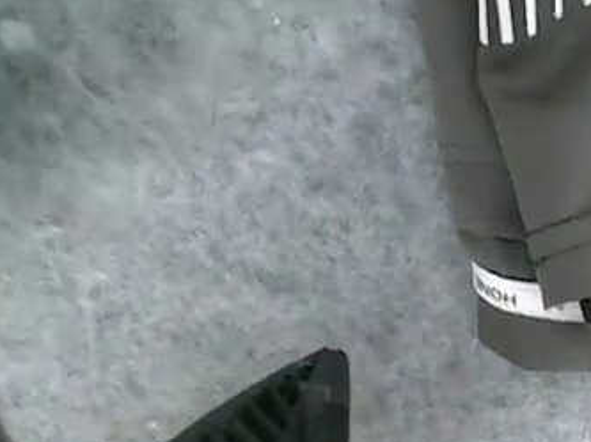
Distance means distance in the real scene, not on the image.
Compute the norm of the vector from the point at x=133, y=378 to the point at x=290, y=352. 4.5 centimeters
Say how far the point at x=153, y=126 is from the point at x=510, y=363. 11.7 centimeters
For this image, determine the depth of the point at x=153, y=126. 21.1 centimeters
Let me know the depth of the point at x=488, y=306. 20.3 centimeters
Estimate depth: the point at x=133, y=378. 23.3 centimeters
